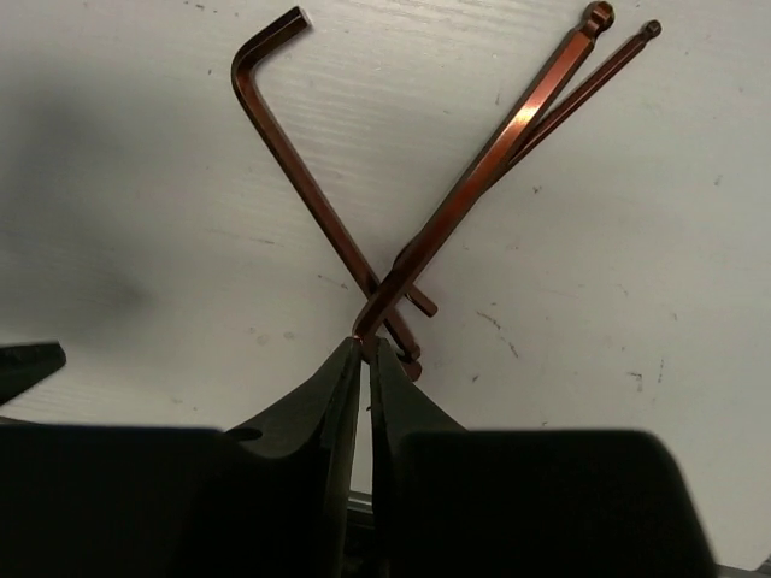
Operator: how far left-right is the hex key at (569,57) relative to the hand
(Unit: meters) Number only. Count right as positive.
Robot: 0.072
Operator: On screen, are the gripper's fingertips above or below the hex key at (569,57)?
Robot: below
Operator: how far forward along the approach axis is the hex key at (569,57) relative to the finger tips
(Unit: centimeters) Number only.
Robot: 9.4
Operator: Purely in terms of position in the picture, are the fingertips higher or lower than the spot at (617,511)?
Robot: higher
